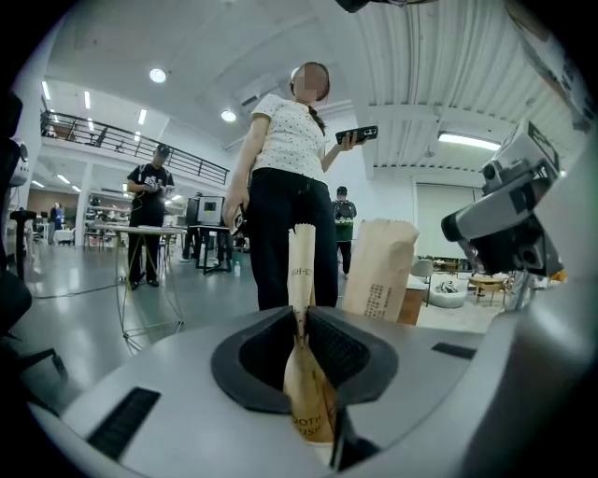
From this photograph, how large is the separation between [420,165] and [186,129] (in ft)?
25.07

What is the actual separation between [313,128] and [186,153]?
5942mm

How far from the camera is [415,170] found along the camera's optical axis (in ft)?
8.76

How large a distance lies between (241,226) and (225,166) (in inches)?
255.38

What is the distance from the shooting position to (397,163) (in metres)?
2.73

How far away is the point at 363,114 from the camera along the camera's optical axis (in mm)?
1404

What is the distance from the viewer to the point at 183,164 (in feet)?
12.80

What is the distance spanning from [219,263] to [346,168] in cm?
370.7

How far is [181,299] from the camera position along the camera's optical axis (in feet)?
3.45

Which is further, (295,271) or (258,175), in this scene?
(258,175)

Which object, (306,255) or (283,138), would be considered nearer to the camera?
(306,255)

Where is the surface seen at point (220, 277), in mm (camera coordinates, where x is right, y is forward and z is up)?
(-1144, 1829, -596)

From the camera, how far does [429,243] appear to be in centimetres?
266.5

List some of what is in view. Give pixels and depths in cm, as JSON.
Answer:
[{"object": "brown paper wrapper", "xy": [300, 270], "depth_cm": 11.3}]

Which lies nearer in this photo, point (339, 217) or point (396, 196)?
point (339, 217)

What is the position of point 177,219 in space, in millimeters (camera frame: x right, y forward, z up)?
(-2710, 2557, 374)

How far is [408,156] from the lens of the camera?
7.657 ft

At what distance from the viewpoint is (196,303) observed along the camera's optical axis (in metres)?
1.05
